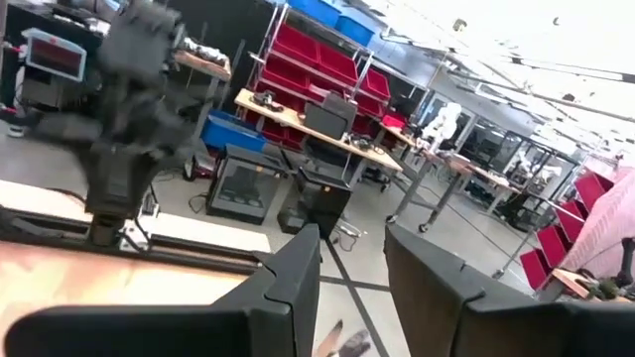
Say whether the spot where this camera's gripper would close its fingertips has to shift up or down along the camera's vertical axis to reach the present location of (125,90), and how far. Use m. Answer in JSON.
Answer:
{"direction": "up", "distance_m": 0.137}

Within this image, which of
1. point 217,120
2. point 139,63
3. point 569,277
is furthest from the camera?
point 217,120

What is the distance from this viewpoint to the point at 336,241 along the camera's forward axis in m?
2.99

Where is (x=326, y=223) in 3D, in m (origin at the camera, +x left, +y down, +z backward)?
(-0.071, 0.392, -2.878)

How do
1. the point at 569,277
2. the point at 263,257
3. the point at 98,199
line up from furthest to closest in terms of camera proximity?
the point at 569,277
the point at 263,257
the point at 98,199

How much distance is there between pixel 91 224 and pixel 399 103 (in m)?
4.84

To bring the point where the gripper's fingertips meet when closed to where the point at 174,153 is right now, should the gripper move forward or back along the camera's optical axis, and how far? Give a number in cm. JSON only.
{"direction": "forward", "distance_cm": 37.5}

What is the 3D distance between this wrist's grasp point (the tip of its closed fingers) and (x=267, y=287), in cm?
5.1

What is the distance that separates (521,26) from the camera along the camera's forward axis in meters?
4.00

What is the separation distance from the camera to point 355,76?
388.0 centimetres

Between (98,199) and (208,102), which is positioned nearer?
(98,199)

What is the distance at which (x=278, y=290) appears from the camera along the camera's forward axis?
0.203 feet

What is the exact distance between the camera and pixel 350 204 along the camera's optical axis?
3960 millimetres

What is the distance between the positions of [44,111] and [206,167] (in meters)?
1.19

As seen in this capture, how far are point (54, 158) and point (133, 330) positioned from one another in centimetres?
284.7

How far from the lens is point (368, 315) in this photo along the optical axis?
2230 millimetres

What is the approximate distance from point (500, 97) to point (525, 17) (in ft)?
5.69

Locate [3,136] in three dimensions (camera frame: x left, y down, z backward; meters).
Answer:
(2.157, -0.298, -2.169)

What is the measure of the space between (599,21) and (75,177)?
5097 millimetres

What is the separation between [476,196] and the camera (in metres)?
6.33

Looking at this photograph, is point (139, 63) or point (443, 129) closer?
point (139, 63)

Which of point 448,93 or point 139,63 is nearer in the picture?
point 139,63

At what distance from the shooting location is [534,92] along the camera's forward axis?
5252mm

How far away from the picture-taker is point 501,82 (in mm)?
5366

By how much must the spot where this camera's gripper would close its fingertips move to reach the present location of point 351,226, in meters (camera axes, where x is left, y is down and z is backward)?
(-0.333, 0.472, -3.261)

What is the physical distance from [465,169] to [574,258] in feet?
4.46

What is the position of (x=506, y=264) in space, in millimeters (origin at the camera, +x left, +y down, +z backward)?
(-2378, 1071, -4032)
